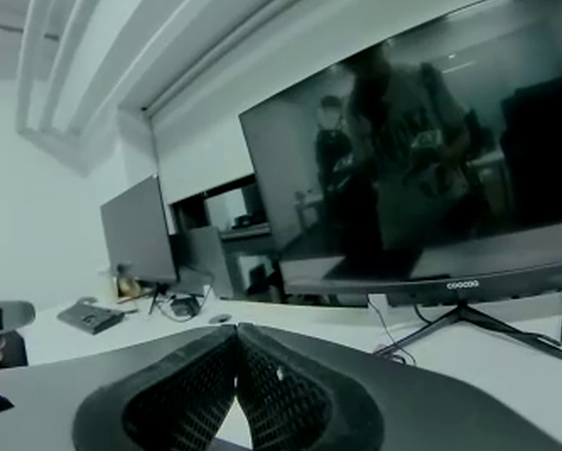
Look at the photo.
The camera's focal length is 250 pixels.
### Please verify whether the lens is less than 1.2 m from the spot at pixel 120,230.
A) No B) Yes
B) Yes

### Estimate depth: the spot at pixel 134,296.
A) 0.37 m B) 0.62 m C) 1.03 m D) 0.22 m
C) 1.03 m

### Determine whether the spot at pixel 51,260 is located at a distance greater than 3 m from the camera.
A) No B) Yes
A) No

### Of the spot at pixel 341,375 and the spot at pixel 390,157, which is a longer way from the camera?
A) the spot at pixel 390,157 B) the spot at pixel 341,375
A) the spot at pixel 390,157

